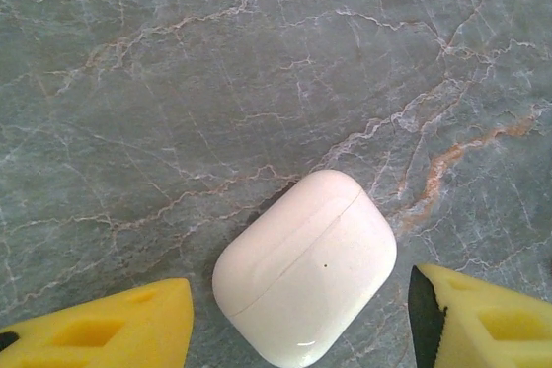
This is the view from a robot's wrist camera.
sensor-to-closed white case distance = 11.5 centimetres
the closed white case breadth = 5.7 centimetres
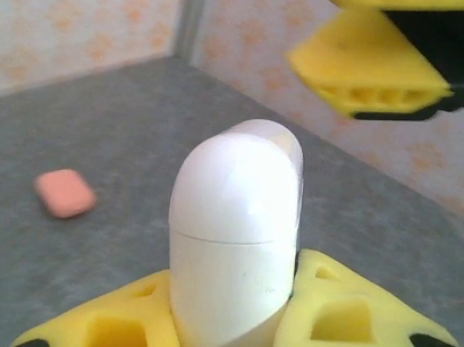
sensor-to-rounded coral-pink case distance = 44.6 centimetres
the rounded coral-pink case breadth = 4.7 centimetres
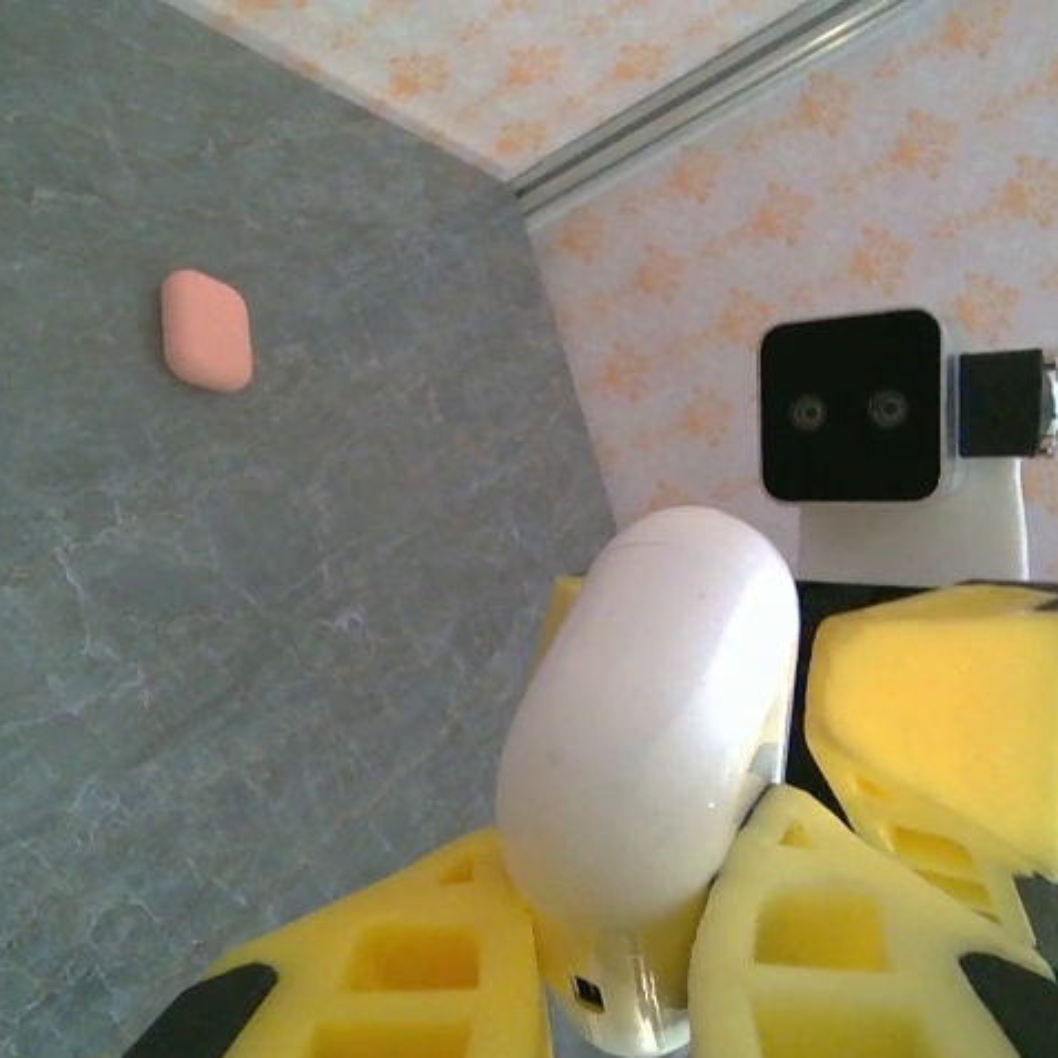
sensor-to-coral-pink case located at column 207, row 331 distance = 42.7 centimetres
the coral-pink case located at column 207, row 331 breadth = 4.4 centimetres
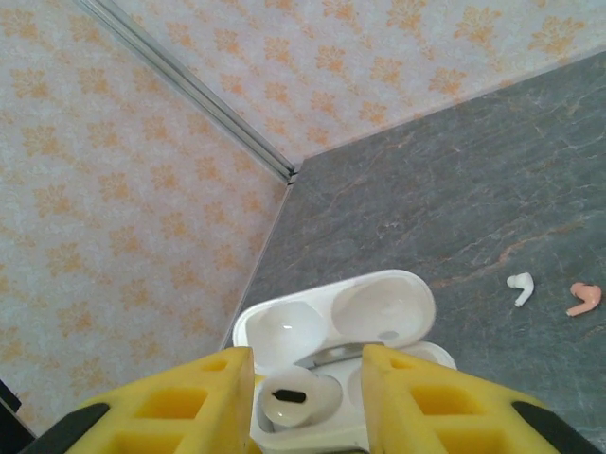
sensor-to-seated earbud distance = 10.1 centimetres
